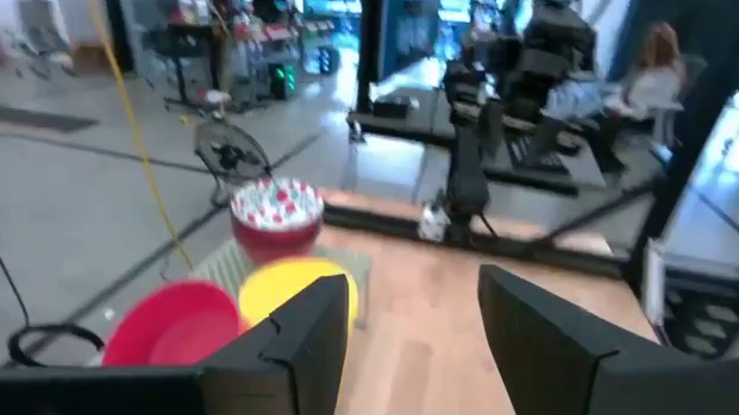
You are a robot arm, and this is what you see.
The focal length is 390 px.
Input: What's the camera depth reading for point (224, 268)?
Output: The range from the camera to point (224, 268) is 51.9 cm.
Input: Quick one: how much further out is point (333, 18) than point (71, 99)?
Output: With point (71, 99) set to zero depth, point (333, 18) sits at 83.6 cm.
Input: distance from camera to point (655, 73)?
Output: Point (655, 73) has a depth from the camera of 275.4 cm.
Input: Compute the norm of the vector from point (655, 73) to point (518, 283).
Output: A string stretched from point (655, 73) to point (518, 283) would measure 350.2 cm.
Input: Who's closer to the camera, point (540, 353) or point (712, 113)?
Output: In this photo, of point (540, 353) and point (712, 113), the one closer to the camera is point (540, 353).
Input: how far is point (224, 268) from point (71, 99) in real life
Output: Point (71, 99) and point (224, 268) sit about 484.8 cm from each other.
